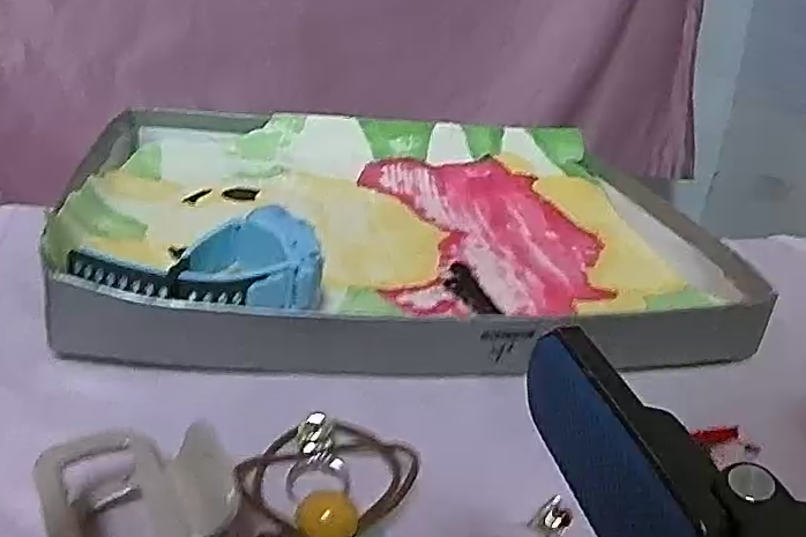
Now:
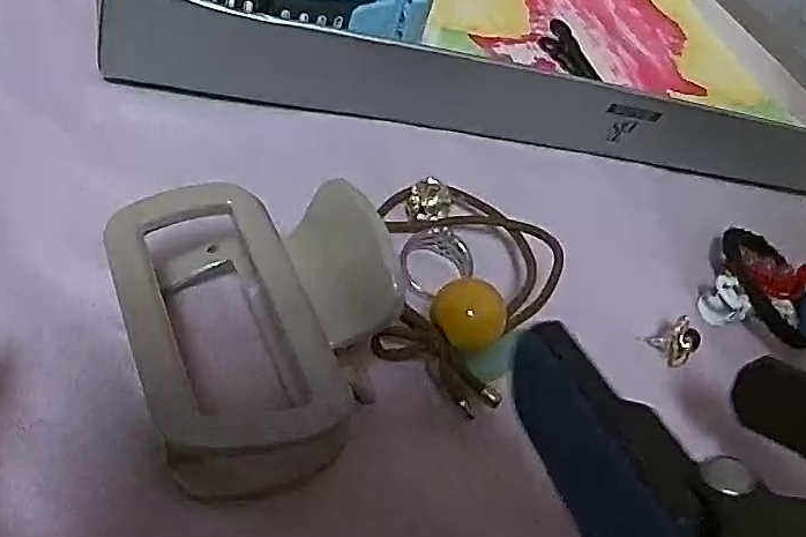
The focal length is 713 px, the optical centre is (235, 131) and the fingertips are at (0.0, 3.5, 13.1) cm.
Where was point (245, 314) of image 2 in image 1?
[152, 526]
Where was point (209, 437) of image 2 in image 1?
out of view
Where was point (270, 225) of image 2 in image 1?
[156, 457]
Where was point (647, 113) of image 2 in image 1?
[521, 333]
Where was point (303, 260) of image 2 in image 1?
[179, 480]
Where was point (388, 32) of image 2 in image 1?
[282, 302]
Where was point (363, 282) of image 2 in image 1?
[216, 492]
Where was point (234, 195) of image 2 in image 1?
[133, 436]
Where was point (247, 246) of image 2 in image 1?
[138, 472]
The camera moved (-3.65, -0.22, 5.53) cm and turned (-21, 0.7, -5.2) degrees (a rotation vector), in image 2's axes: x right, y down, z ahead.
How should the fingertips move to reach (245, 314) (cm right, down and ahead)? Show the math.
Same point in image 1: (152, 526)
Lens distortion: too large to triangulate
Depth ~ 16.2 cm
Right of the camera = (x - centre x) * depth / focal length = (245 - 235) * 16.2 / 713 = 0.2 cm
Down from the camera = (y - centre y) * depth / focal length = (314 - 131) * 16.2 / 713 = 4.2 cm
Offset = (right, down, depth) - fingertips = (0.2, 4.2, 16.2) - (0.0, 3.5, 13.1) = (0.2, 0.7, 3.1) cm
Between the fingers? no
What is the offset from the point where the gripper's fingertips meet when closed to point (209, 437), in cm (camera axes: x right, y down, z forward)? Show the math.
Same point in image 1: out of view, so can't triangulate
Depth ~ 11.1 cm
Right of the camera ~ -0.4 cm
Down from the camera ~ 5.1 cm
Offset = (right, down, depth) - fingertips = (-0.4, 5.1, 11.1) - (0.0, 3.5, 13.1) = (-0.4, 1.6, -2.0) cm
Between the fingers? maybe
